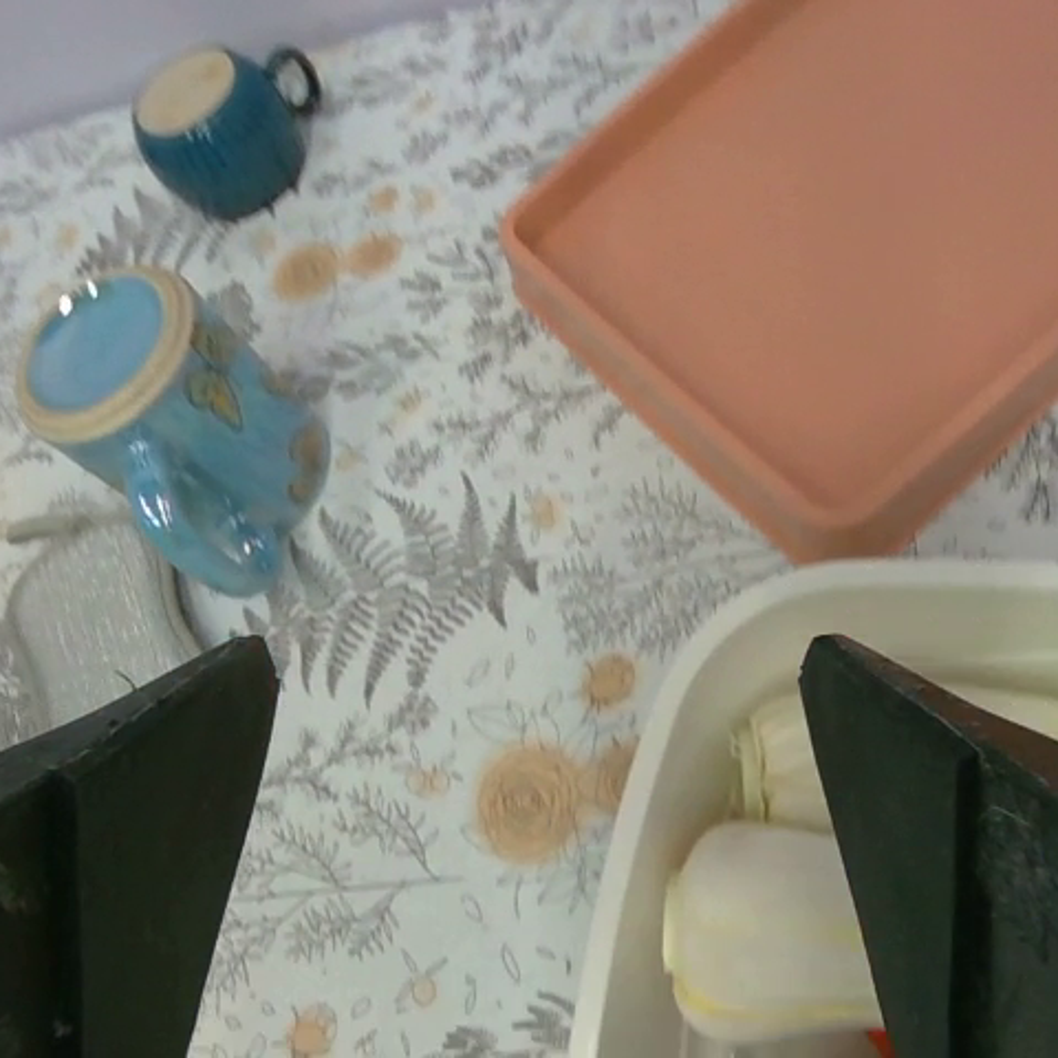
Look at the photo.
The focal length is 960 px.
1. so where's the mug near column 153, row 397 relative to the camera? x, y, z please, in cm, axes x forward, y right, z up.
[35.7, -14.6, 5.3]
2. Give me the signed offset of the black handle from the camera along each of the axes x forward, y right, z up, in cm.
[54.1, -14.8, 27.6]
